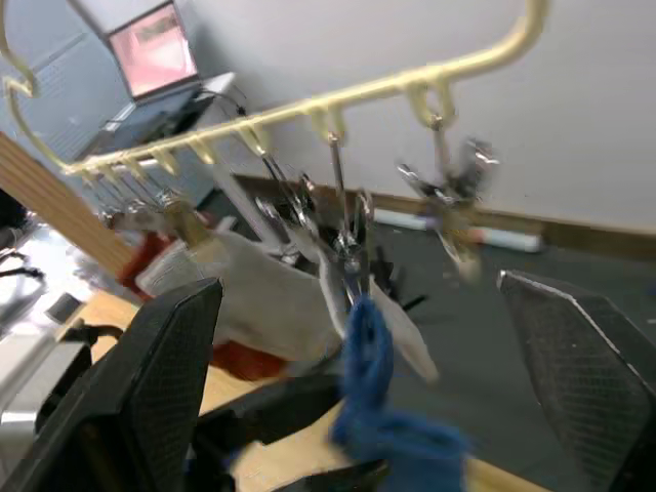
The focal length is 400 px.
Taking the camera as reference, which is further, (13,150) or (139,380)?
(13,150)

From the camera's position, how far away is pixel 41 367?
0.481 ft

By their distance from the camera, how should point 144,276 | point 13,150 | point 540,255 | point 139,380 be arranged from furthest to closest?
point 540,255, point 13,150, point 144,276, point 139,380

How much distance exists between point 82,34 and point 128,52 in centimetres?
39.8

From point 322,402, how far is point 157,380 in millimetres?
115

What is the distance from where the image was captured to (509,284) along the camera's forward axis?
3.99 inches

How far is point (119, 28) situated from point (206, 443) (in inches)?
57.85

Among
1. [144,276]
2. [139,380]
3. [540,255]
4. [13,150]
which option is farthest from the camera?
[540,255]

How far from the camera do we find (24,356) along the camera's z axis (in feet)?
0.487

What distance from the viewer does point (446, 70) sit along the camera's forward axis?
5.33 inches

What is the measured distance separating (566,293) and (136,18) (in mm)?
1470

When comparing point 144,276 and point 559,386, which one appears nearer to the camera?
point 559,386

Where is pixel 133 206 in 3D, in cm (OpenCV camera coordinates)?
(-11.7, -2.2, 23.8)

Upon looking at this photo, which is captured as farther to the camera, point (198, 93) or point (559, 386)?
point (198, 93)

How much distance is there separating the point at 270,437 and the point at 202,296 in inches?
4.37

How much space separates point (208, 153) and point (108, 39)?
4.642ft

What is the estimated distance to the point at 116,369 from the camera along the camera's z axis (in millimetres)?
65

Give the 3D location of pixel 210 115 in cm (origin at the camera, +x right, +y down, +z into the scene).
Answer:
(-32.3, -34.8, 108.5)

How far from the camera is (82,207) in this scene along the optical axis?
0.518 meters

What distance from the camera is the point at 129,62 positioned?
1.297 meters

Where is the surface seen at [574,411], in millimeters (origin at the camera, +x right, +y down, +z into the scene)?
(46, 32, 75)

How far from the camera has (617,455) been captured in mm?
65

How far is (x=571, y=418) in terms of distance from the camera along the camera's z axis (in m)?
0.076
